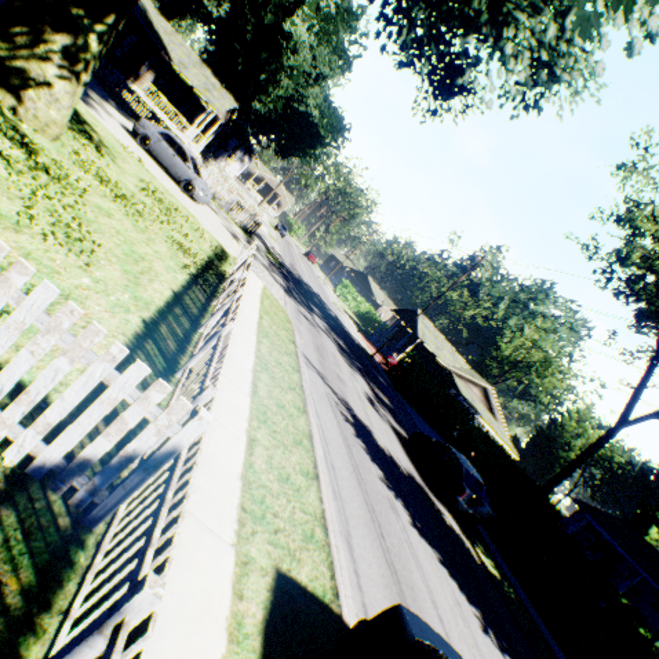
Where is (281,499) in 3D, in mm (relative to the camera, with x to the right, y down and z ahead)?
(-764, 2652, 6854)

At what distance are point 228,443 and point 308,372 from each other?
332 inches

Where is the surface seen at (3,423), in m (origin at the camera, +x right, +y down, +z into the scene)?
(-2.67, 0.77, 3.42)

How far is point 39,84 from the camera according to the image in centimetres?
997

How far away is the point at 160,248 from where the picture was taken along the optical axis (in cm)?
1163

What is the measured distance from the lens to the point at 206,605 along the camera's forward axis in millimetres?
4137

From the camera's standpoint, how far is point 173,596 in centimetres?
390

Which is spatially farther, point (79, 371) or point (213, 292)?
point (213, 292)

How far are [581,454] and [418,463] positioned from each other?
1035cm

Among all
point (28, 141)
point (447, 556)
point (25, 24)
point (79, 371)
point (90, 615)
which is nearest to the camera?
point (90, 615)

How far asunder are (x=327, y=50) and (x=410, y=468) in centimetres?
3903

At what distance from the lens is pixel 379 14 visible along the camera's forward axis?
34.5ft

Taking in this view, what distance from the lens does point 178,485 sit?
134 inches

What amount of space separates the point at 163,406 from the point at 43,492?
255 cm

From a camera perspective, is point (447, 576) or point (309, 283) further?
point (309, 283)

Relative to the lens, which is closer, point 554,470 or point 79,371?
point 79,371

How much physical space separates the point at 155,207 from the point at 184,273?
14.2ft

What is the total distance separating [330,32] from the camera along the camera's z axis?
41474 millimetres

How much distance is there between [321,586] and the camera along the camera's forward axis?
237 inches

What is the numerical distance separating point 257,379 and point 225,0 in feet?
138

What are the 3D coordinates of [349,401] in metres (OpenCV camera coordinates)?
(0.71, 2.80, 17.18)

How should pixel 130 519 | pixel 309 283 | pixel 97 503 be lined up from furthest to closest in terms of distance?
pixel 309 283, pixel 97 503, pixel 130 519

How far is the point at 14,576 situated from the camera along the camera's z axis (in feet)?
9.86
